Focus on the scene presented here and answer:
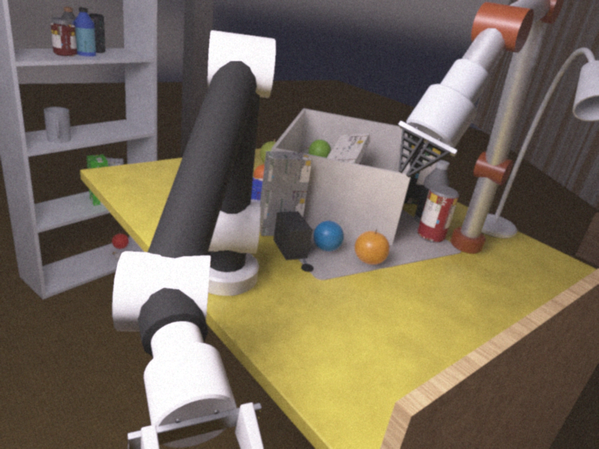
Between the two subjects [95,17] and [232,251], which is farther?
[95,17]

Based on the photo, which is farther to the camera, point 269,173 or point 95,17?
point 95,17

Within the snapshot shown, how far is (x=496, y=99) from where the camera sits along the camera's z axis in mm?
5376

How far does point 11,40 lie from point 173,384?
148.3cm

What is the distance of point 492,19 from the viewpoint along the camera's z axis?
0.627 meters

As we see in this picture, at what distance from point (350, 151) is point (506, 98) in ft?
1.275

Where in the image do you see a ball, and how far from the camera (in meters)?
(328,236), 0.961 meters

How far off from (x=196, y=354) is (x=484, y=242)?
82.0 cm

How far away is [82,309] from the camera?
1886 mm

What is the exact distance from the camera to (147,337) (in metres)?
0.487

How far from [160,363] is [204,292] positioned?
100mm

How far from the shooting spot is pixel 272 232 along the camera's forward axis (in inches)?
40.22

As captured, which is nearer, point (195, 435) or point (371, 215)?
point (195, 435)

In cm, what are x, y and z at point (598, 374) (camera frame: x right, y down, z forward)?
(125.1, 62.8, 197.7)

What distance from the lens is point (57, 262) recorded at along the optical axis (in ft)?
6.940

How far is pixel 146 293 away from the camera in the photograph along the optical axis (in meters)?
0.507

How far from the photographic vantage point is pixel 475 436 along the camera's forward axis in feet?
2.163

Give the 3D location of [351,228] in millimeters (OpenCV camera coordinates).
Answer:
(117, 9, 1064)
